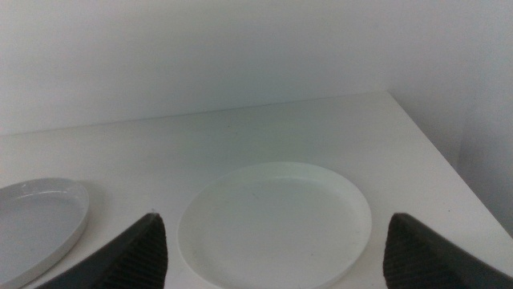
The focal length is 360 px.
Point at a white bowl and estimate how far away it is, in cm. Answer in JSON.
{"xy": [276, 223], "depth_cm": 36.5}
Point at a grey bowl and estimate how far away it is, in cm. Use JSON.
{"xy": [36, 221], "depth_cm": 41.8}
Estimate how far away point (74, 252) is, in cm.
36.6
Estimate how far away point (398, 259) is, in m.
0.108
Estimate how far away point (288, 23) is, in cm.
57.5
